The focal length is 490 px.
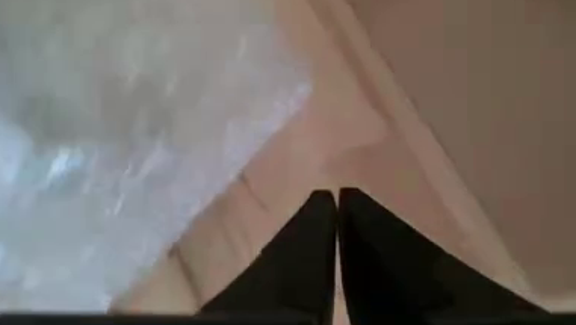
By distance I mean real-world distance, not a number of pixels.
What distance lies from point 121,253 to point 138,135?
0.056 meters

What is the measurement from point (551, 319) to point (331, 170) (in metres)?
0.208

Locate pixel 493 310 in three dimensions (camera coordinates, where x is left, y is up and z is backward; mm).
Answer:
(-24, -17, -58)

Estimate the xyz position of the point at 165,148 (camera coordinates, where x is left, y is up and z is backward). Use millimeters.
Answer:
(59, 7, -238)

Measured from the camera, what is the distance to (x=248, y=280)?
0.065 m

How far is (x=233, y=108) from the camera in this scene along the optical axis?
24.9cm

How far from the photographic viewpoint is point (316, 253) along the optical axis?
7.4cm

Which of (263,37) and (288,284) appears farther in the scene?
(263,37)

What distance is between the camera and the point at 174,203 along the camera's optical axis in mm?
230

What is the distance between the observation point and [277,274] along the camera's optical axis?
0.067 metres

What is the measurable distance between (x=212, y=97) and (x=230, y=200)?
0.055 metres

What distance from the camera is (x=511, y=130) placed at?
20.3 centimetres

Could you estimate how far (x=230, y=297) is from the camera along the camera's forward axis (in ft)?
0.202

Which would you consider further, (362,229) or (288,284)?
(362,229)

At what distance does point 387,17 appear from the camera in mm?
251

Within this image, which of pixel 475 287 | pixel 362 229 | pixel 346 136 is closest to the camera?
pixel 475 287

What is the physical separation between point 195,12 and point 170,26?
0.016 meters

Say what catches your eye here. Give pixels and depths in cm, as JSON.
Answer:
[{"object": "wrap", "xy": [41, 142], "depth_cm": 23.1}]
